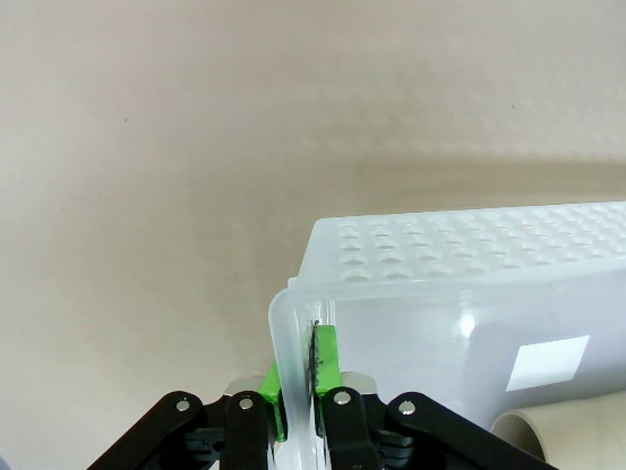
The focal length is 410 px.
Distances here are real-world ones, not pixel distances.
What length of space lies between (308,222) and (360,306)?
0.047 metres

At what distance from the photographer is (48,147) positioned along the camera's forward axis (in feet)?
0.621

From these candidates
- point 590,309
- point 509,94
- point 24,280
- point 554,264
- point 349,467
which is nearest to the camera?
point 349,467

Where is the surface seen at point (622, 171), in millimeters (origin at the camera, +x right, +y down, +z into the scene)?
(156, -31, 163)

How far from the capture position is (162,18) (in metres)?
0.159

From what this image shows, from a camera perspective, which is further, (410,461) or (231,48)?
(231,48)

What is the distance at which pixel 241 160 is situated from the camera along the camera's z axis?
7.20 inches

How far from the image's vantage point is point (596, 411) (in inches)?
6.80

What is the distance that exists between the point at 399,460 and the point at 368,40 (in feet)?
0.500

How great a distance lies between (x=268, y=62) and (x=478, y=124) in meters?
0.095

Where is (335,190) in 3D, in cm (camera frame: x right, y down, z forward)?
(1.0, -2.0, 18.4)

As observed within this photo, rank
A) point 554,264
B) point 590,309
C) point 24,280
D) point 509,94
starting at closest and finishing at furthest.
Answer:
point 554,264 → point 509,94 → point 590,309 → point 24,280

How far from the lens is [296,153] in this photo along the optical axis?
0.588ft

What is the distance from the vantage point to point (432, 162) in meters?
0.174

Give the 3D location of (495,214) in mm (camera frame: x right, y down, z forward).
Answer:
(78, -8, 164)

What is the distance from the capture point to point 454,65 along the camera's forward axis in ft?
0.514

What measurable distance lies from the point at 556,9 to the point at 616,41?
1.44 inches

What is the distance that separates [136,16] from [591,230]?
0.699 feet

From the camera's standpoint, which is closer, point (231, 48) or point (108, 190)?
point (231, 48)

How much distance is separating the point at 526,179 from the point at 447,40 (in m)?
0.073

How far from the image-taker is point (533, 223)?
14.5 centimetres

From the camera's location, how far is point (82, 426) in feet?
0.931

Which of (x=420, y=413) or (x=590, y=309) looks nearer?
(x=420, y=413)
